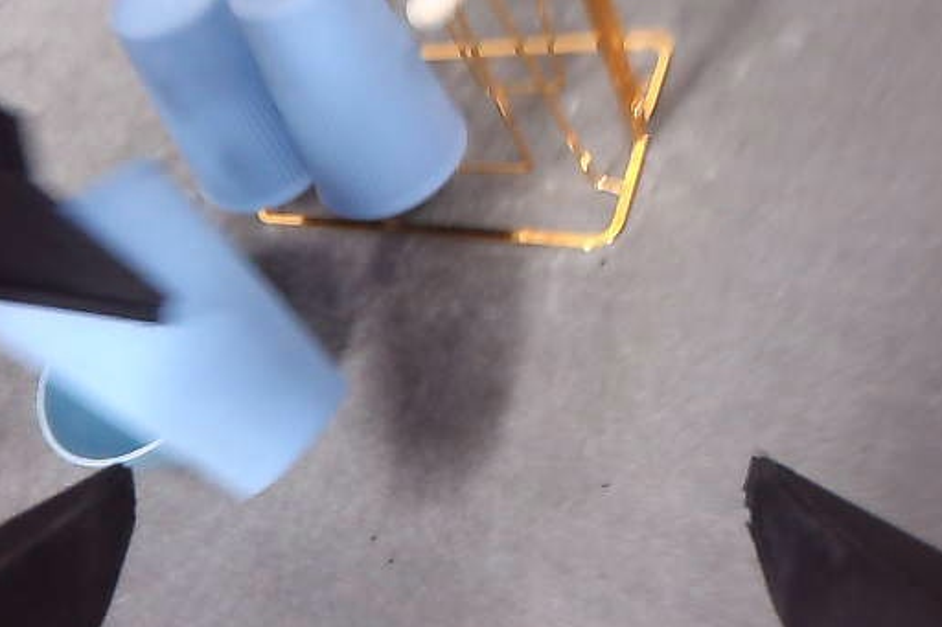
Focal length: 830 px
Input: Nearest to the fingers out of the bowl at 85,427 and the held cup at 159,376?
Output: The held cup.
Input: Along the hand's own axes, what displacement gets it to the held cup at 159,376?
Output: 82 mm to the left; 38 mm down; 111 mm forward.
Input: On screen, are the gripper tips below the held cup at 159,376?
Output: Yes.
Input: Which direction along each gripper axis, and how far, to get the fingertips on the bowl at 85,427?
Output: 178 mm to the left; 143 mm down; 260 mm forward.
